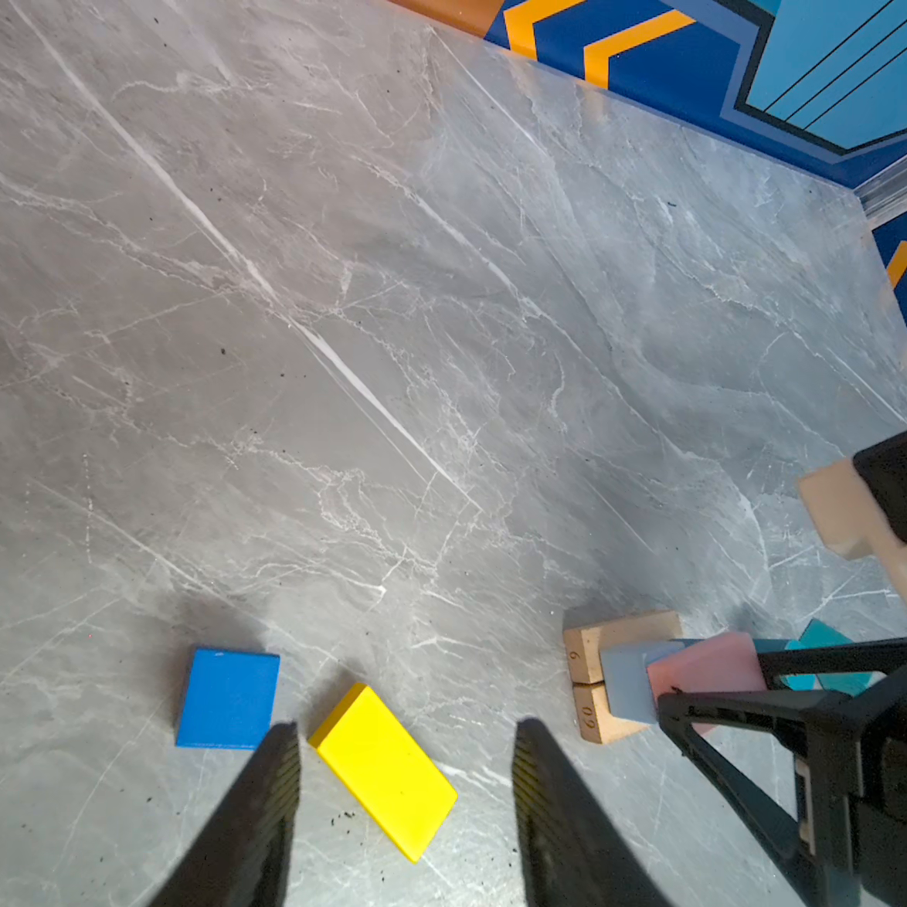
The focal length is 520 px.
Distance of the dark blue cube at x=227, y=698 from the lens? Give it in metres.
0.181 metres.
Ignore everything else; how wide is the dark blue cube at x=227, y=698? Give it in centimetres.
3.0 centimetres.
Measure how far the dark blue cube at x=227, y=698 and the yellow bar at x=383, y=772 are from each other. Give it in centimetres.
7.3 centimetres.
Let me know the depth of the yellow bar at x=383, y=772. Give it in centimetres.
21.0 centimetres.
